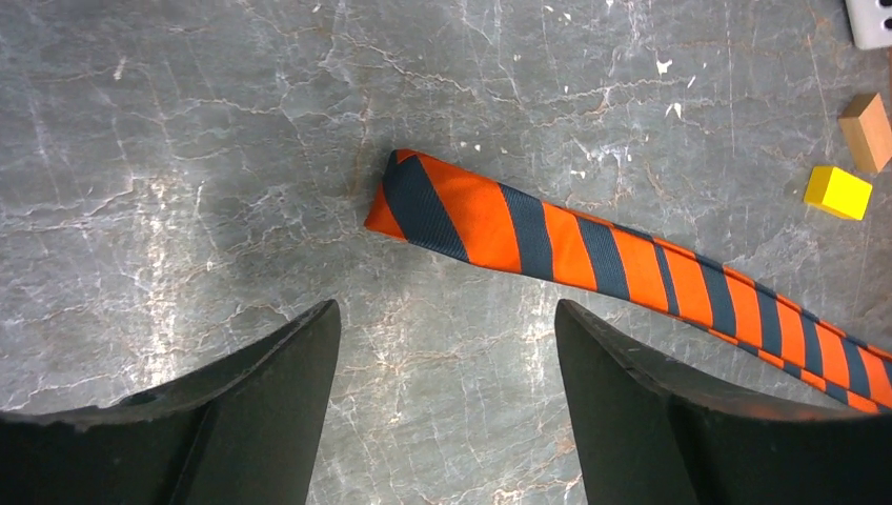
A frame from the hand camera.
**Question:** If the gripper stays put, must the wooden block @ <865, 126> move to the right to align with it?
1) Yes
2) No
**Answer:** 2

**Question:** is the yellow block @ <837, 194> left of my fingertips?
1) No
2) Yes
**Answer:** 1

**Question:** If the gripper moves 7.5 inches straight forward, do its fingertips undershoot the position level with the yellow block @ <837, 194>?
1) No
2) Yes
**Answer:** 1

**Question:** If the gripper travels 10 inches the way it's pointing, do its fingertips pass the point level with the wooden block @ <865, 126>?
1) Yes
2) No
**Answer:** 1

